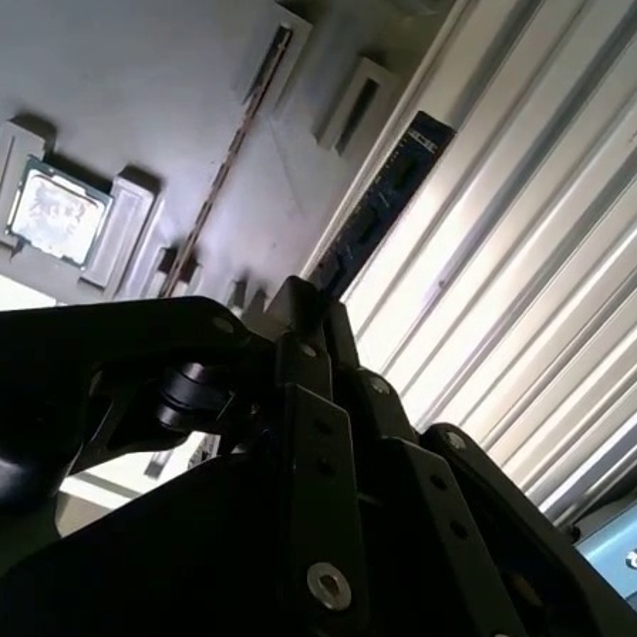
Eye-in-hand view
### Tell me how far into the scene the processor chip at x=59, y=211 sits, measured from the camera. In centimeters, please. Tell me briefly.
The distance between the lens and the processor chip at x=59, y=211 is 23.5 centimeters.

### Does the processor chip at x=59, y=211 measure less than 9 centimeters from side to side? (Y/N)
Y

